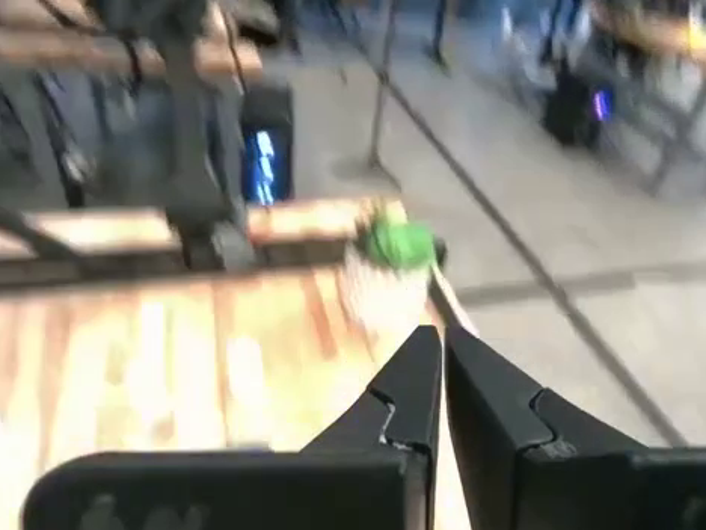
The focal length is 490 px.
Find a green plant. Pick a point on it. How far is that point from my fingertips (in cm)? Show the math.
Where the fingertips would meet: pixel (453, 351), depth ≈ 10.9 cm
Green plant: pixel (395, 243), depth ≈ 69.8 cm
Ahead = object depth − fingertip depth = 69.8 − 10.9 = 58.9 cm
Right of the fingertips ≈ -2.4 cm
Down from the fingertips ≈ -5.3 cm
Total distance = √(ahead² + right² + down²) = √(58.9² + (-2.4)² + (-5.3)²) = 59.2 cm
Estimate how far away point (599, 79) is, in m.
3.426
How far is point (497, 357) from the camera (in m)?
0.088
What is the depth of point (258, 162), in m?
2.129
